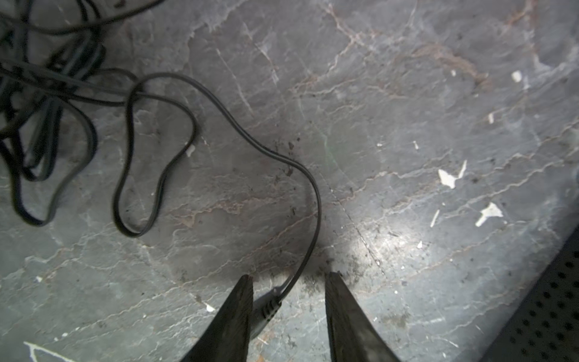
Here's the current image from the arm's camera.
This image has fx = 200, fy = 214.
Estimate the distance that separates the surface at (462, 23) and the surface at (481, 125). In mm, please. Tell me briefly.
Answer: Somewhere around 37 mm.
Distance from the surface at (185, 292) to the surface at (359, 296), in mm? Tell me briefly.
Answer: 88 mm
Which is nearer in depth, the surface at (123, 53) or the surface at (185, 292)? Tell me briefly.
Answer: the surface at (123, 53)
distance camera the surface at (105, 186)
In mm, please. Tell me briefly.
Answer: Estimated at 96 mm.
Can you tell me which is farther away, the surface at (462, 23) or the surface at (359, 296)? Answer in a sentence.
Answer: The surface at (359, 296) is more distant.
